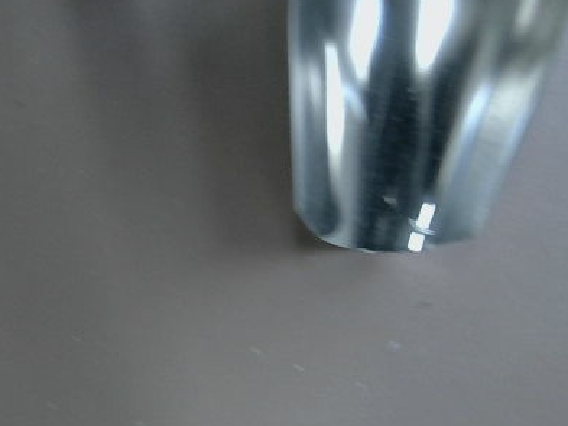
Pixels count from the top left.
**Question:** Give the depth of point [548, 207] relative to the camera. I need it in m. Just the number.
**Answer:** 0.286

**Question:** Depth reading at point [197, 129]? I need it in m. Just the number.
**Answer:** 0.267

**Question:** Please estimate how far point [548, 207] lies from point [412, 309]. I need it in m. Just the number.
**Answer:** 0.070

